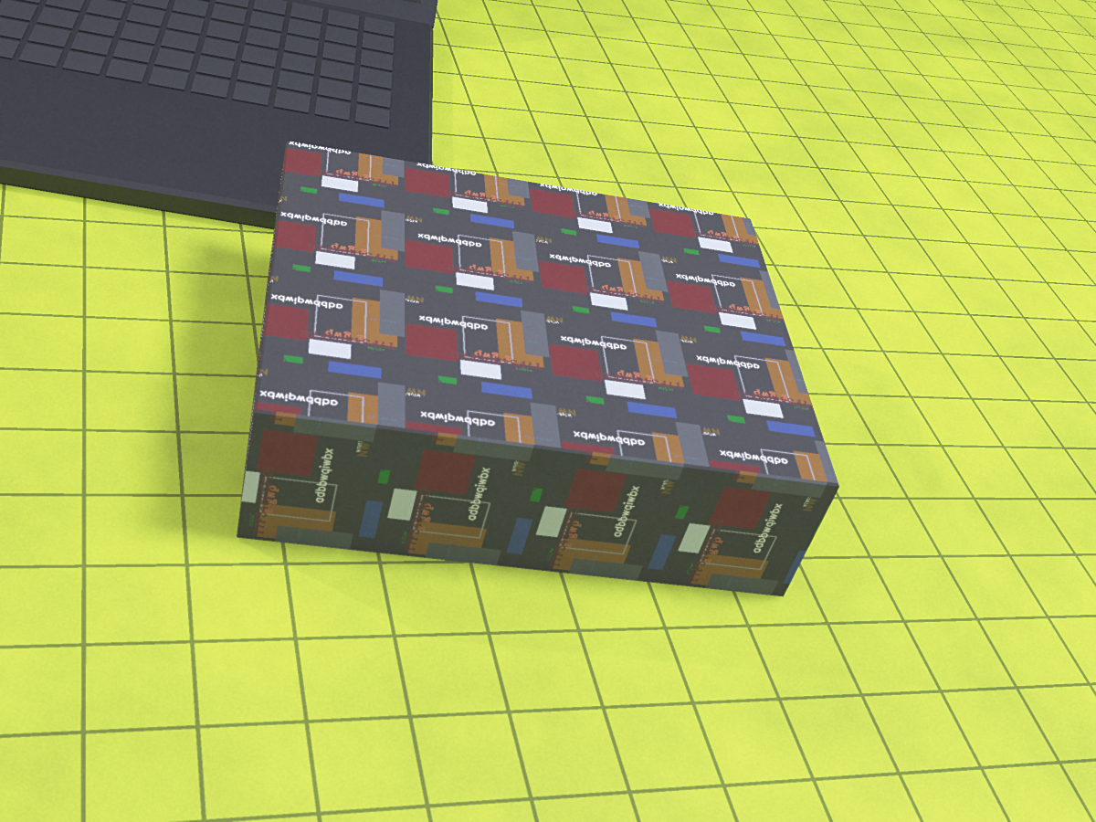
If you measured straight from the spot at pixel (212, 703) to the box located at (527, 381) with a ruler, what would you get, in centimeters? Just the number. 14.6
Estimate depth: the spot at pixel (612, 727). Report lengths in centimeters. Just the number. 45.2
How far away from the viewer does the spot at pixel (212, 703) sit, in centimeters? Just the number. 42.3
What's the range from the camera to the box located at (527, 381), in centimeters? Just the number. 48.1
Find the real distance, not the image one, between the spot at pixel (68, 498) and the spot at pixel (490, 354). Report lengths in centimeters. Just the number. 14.8
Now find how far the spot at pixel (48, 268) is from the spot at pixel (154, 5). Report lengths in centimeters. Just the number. 21.2
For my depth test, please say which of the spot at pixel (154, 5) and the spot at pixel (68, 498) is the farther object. spot at pixel (154, 5)
